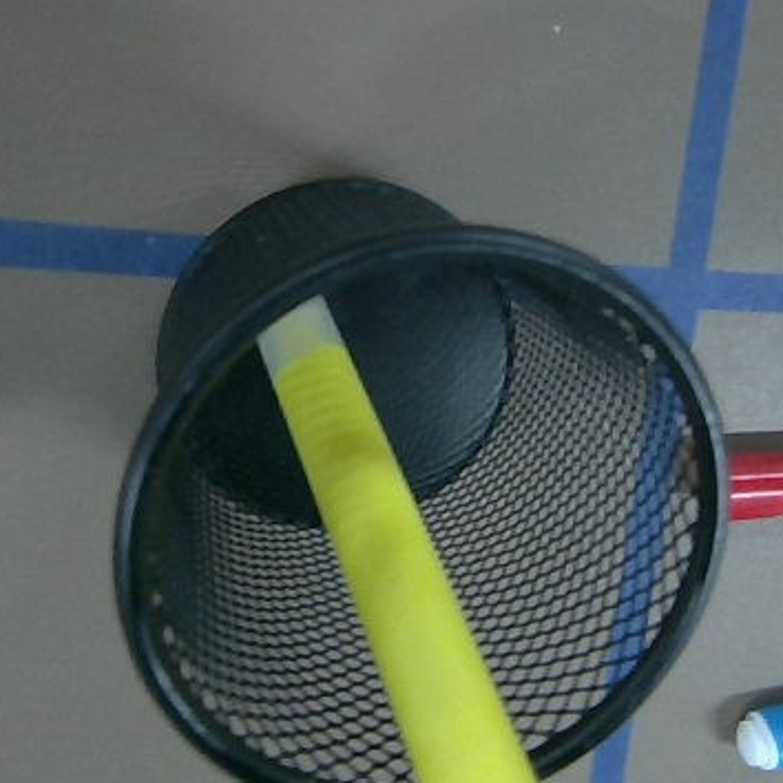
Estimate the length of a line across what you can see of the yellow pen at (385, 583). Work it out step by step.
True span ≈ 1.3 cm
Opposite edges: (353, 597), (438, 560)
Apparent span = sqrt((438 - 353)^2 + (597 - 560)^2) = 93 px
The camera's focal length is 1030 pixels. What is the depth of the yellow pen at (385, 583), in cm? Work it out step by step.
Depth = focal length * true span / apparent span = 1030 * 1.3 / 93 = 14.4 cm
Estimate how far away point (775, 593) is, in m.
0.276
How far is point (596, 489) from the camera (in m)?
0.232
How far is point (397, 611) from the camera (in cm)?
14.1
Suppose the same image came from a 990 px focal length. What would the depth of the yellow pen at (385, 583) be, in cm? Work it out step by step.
Depth = focal length * true span / apparent span = 990 * 1.3 / 93 = 13.8 cm
